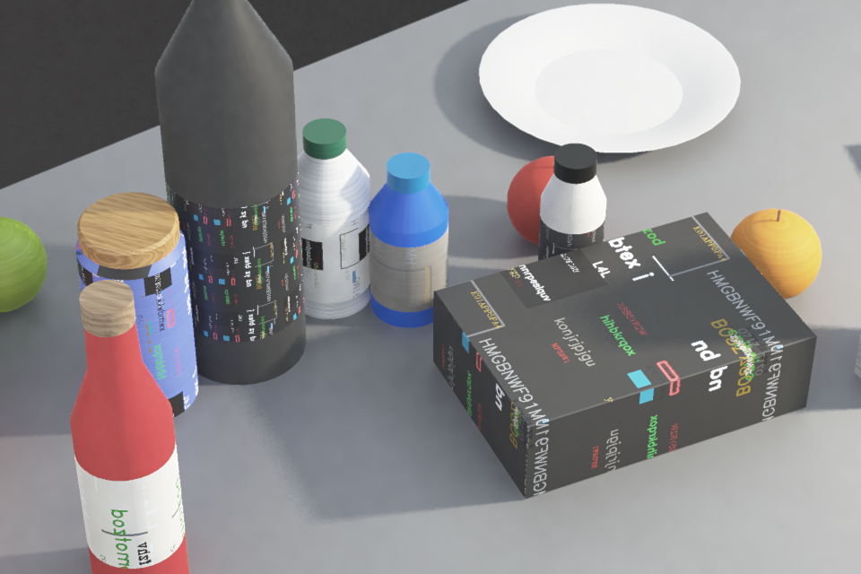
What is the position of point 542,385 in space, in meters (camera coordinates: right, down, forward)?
(0.072, 0.063, 1.400)

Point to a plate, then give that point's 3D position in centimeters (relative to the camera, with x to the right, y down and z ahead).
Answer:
[610,77], at (14.7, -17.2, 177.4)

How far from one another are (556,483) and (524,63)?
0.480 meters

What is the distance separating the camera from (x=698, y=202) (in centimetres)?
165.4

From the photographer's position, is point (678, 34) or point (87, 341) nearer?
point (87, 341)

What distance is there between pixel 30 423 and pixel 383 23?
5.681 feet

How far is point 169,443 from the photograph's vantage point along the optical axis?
1.272 metres

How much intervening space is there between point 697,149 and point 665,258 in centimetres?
23.1

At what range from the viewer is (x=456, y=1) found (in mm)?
3167

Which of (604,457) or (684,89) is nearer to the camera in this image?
(604,457)

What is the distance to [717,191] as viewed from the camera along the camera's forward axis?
166.5 cm

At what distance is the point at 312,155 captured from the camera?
1.479 meters

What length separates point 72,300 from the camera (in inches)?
61.62

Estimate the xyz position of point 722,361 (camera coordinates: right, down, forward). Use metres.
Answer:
(0.191, 0.049, 1.417)

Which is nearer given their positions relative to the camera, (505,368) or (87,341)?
(87,341)

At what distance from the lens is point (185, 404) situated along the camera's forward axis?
1.466m

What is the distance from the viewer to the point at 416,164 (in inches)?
58.46

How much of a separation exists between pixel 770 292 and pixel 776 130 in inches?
11.36
